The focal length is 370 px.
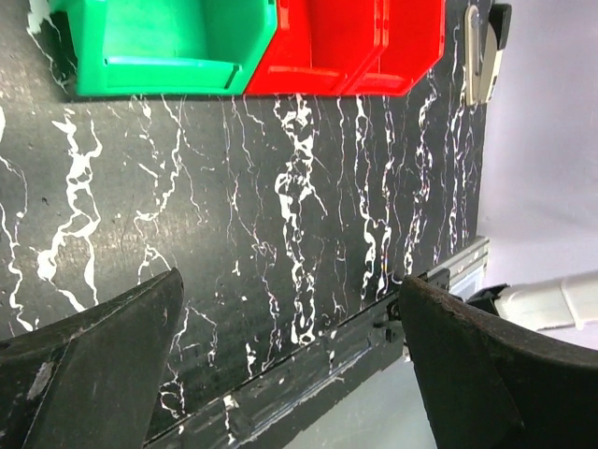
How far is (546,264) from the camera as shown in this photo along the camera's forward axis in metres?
0.739

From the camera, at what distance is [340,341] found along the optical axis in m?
0.505

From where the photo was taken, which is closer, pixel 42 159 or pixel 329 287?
pixel 42 159

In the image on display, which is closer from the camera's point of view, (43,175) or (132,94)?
(43,175)

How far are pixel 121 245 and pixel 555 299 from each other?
511mm

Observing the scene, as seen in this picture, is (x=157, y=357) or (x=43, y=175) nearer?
(x=157, y=357)

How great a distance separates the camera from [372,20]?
320 millimetres

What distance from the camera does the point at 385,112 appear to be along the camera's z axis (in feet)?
1.577

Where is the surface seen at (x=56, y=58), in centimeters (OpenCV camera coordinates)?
(-15.1, -10.8, 23.2)

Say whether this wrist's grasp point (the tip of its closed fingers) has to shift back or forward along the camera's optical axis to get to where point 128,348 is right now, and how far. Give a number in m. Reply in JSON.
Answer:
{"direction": "back", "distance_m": 0.047}

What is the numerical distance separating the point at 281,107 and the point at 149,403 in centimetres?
30.4

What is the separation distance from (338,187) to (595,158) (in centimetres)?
51.5

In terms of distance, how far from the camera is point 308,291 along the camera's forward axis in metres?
0.439

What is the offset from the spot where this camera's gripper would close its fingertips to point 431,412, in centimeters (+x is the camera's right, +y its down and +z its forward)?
(4.5, 3.9, -3.7)

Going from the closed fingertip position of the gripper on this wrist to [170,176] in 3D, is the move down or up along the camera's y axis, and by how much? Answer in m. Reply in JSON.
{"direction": "up", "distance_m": 0.060}

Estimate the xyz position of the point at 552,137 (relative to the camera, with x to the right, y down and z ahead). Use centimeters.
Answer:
(47.9, -16.6, 66.5)

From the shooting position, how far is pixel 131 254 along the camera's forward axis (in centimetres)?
28.8

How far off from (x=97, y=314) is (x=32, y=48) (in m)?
0.218

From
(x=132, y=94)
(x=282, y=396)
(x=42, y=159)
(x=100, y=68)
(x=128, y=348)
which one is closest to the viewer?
(x=128, y=348)

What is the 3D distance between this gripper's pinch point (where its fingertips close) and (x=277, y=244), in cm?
24.4

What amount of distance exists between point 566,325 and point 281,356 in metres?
0.370

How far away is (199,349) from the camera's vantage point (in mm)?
347

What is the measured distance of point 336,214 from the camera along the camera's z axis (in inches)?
17.71

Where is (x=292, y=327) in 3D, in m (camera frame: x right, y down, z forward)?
(0.001, 0.118, 0.432)

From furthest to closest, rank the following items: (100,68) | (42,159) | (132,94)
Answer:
(132,94)
(42,159)
(100,68)

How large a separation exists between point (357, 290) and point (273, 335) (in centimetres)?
15.2

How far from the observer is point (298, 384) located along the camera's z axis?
461 mm
